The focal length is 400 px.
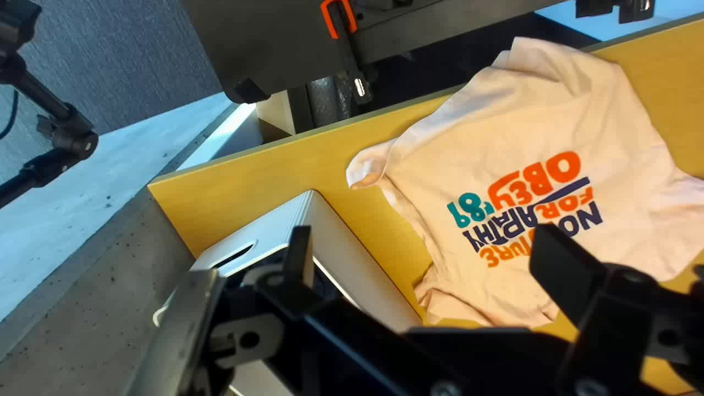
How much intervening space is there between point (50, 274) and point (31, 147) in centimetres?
140.1

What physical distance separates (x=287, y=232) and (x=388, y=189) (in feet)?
0.575

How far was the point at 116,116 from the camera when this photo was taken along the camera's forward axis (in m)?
1.485

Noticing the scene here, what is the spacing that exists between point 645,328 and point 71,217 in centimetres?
81.8

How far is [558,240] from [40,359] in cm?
57.0

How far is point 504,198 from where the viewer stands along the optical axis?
0.618 m

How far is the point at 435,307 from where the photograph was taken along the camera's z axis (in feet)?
2.365

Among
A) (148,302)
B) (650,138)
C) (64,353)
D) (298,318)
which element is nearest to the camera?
(298,318)

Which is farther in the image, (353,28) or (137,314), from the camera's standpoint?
(137,314)

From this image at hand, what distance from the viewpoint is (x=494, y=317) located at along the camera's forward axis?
2.370 ft

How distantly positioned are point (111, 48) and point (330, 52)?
125.5 centimetres

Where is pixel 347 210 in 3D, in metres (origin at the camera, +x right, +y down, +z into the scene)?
(-0.006, 0.019, 0.664)

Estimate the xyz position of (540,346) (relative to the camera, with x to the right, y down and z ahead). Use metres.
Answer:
(0.043, 0.034, 0.091)

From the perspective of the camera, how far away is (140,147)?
3.446 feet

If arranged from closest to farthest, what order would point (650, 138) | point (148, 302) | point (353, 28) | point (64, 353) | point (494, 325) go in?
point (353, 28) → point (64, 353) → point (650, 138) → point (148, 302) → point (494, 325)

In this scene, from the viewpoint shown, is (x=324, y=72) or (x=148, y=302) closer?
(x=324, y=72)

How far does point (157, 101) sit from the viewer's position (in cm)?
143.8

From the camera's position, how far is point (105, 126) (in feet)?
4.943

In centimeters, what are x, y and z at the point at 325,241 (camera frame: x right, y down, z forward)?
(-3.7, 6.0, 57.4)

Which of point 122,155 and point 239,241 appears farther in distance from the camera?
point 122,155

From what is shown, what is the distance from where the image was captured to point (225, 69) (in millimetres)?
466

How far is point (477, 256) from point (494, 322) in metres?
0.147

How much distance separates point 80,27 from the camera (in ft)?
4.379
